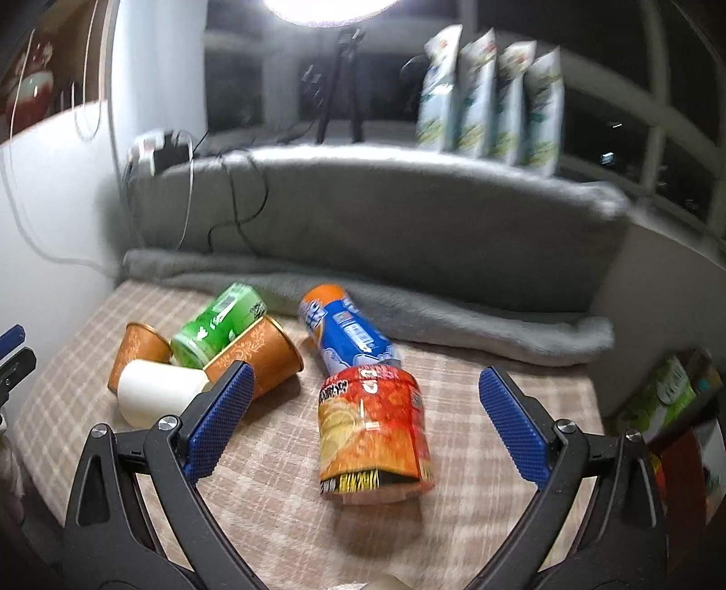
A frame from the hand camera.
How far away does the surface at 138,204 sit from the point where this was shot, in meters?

about 0.397 meters

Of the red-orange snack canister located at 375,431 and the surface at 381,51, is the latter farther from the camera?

yes

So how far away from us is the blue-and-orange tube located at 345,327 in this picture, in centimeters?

about 26.1 centimeters

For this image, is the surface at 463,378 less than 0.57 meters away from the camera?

yes

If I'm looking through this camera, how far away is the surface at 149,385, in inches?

about 7.1 inches

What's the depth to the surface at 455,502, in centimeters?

about 17.1 centimeters

